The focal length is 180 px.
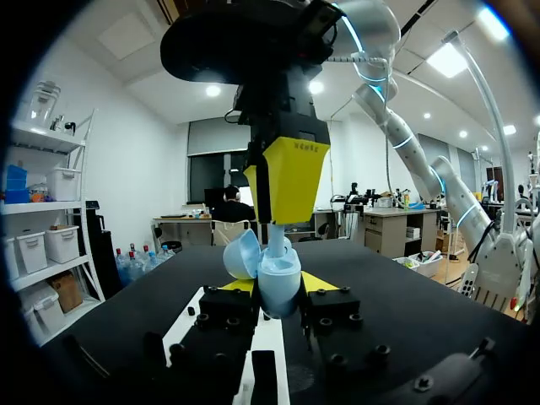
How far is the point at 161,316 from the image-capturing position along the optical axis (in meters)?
0.200

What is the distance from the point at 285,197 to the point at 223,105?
2953 mm

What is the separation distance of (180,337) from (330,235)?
8.603 ft

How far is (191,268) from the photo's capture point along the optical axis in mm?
430

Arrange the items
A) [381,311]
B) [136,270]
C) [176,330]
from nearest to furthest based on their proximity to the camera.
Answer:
[176,330], [381,311], [136,270]

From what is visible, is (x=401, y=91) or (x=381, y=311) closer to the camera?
(x=381, y=311)

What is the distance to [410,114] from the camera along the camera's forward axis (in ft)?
7.112

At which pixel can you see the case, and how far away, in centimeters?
(278, 274), 8.0 centimeters

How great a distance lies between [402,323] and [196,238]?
296.1 centimetres

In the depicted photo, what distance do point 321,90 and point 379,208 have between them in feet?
5.978

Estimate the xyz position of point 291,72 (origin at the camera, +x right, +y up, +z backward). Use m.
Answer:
(0.007, 0.069, -0.073)

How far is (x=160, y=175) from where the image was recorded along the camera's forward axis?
2394 millimetres

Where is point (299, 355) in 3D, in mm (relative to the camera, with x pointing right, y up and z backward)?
(25, -173, -150)

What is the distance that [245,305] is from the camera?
6.8cm

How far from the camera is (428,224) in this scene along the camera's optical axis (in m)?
1.565

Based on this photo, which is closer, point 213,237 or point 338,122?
point 213,237

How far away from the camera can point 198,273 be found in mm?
400

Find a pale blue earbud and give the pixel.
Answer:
(278, 240)

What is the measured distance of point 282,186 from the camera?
0.073 metres
